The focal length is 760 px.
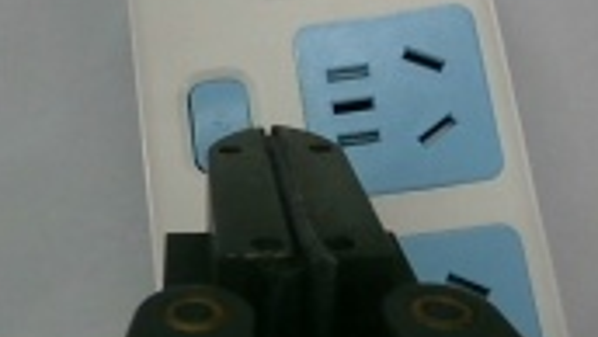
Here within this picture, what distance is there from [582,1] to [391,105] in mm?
66

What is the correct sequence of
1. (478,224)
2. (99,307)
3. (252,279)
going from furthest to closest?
(99,307), (478,224), (252,279)

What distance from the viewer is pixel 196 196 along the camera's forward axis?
0.143 metres

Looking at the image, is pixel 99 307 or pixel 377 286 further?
pixel 99 307

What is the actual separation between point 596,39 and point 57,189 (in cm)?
12.9

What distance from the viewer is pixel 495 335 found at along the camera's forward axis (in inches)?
2.81

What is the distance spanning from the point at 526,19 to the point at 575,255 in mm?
55

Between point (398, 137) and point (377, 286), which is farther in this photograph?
point (398, 137)

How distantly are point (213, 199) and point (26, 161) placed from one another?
3.92 inches

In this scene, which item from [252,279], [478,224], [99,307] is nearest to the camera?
[252,279]

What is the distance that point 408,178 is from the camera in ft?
0.470

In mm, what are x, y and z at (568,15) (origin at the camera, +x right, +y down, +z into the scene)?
(62, -36, 182)

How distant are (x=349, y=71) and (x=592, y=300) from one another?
0.073 m

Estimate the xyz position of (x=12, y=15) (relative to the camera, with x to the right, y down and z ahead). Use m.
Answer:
(-0.071, -0.038, 0.180)

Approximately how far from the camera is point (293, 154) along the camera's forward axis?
4.07 inches

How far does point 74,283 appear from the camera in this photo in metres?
0.167

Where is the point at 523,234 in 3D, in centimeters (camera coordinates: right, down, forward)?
(4.0, 1.2, 14.3)

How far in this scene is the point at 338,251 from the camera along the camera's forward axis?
8.0 cm

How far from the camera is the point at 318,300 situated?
7.8 centimetres

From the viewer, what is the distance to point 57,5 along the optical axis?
180mm

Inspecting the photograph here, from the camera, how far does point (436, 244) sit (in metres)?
0.141
